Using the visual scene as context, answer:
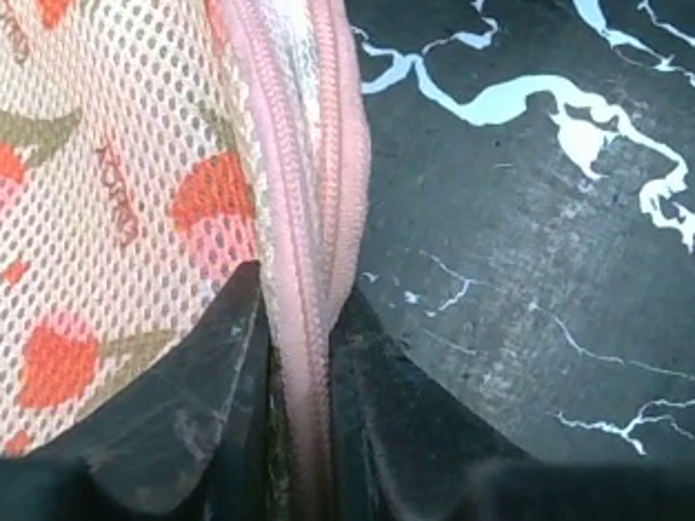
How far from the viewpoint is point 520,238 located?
28.7 cm

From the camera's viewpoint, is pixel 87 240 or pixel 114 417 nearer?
pixel 114 417

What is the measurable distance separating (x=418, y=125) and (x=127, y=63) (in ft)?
0.43

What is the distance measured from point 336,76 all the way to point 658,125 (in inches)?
7.35

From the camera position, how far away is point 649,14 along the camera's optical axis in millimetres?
287

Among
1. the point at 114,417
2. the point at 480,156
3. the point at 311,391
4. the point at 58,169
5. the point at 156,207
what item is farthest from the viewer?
the point at 480,156

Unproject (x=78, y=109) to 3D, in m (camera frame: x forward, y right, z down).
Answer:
(0.188, -0.053, -0.030)

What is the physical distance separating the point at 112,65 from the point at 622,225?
17.2 cm

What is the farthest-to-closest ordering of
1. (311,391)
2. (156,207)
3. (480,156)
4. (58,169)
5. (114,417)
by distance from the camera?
1. (480,156)
2. (58,169)
3. (156,207)
4. (311,391)
5. (114,417)

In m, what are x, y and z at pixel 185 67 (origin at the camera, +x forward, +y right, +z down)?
(0.163, -0.028, -0.033)

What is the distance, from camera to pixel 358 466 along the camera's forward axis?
3.22 inches

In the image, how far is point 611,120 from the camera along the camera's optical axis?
0.29m

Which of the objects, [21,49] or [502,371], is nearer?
[21,49]

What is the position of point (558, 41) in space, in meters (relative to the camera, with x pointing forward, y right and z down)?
(0.286, 0.063, -0.066)

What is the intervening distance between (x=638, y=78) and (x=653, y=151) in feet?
0.07

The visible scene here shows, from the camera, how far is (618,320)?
289mm

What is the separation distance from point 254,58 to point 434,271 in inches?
6.40

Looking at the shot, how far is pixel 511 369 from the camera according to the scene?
28.8 centimetres

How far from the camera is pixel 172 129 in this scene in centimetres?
16.5

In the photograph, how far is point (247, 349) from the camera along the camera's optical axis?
107 millimetres

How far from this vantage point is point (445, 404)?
0.305 ft

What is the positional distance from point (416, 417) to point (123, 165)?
0.10m
